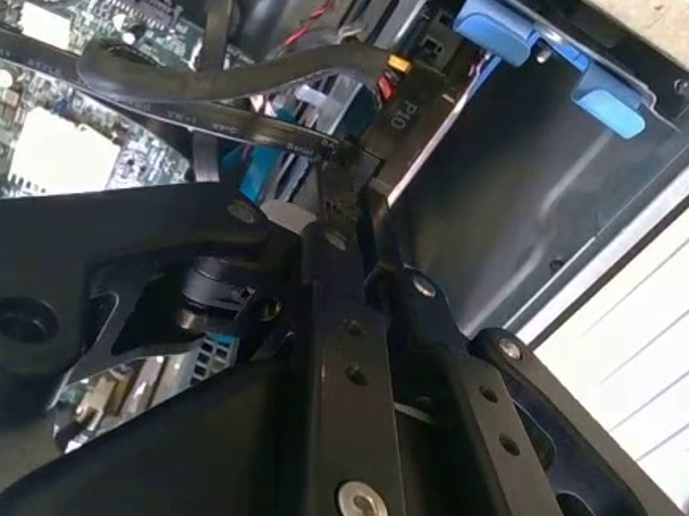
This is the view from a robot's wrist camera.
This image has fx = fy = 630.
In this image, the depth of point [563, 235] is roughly 6.9 inches.
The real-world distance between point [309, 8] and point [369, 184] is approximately 6.0 inches.
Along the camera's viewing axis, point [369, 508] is 2.6 inches out.
